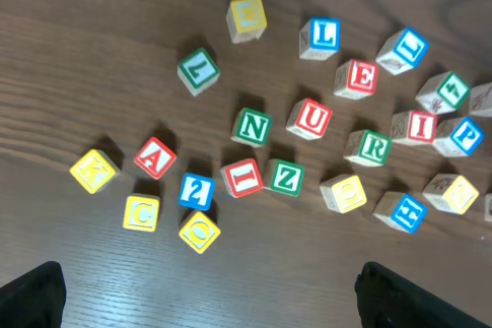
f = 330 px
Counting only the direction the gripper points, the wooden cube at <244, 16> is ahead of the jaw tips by 273 mm.
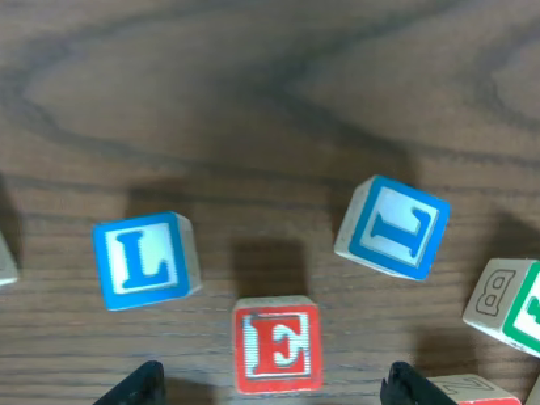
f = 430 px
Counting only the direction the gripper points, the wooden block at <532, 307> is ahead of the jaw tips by 54 mm.
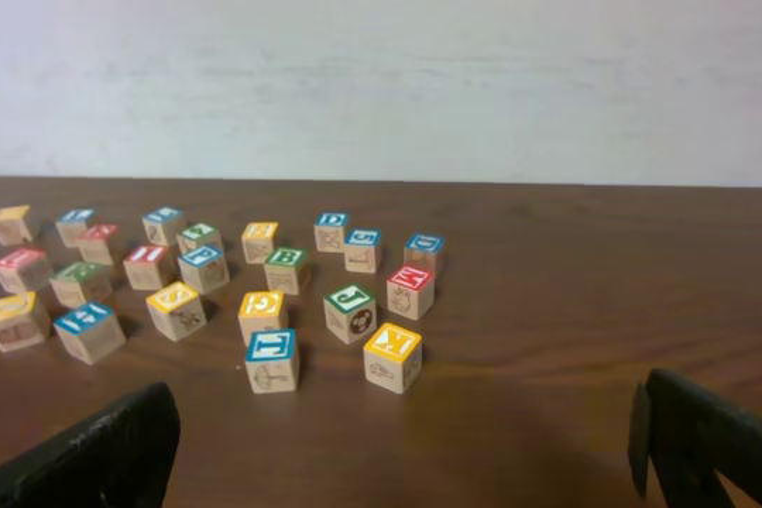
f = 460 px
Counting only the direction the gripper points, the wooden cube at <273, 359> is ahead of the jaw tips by 169 mm.
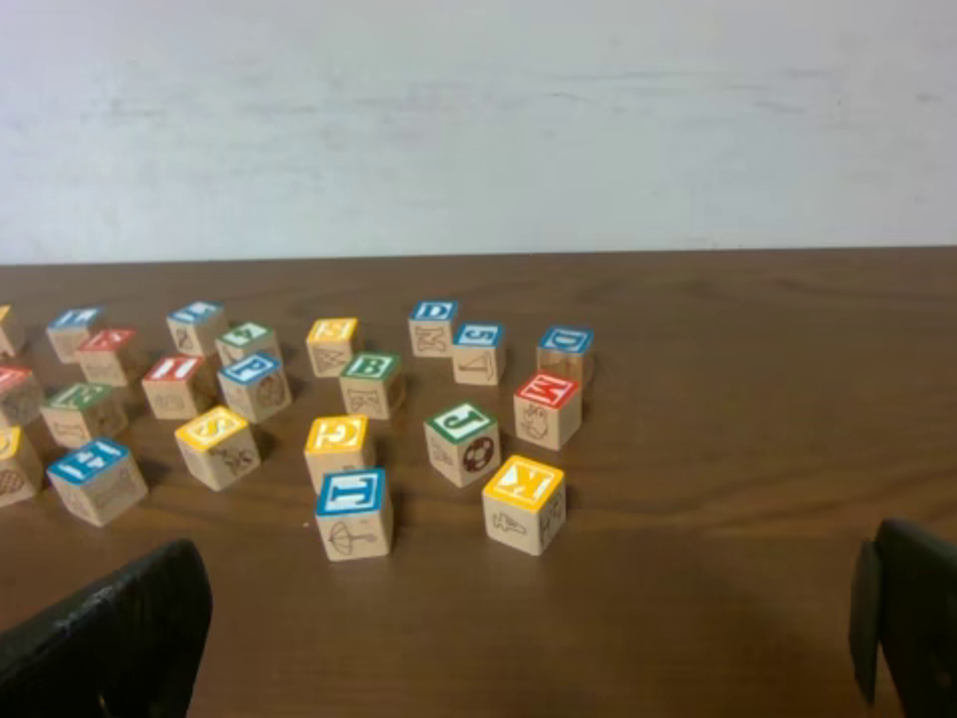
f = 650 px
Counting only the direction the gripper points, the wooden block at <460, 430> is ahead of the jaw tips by 226 mm.
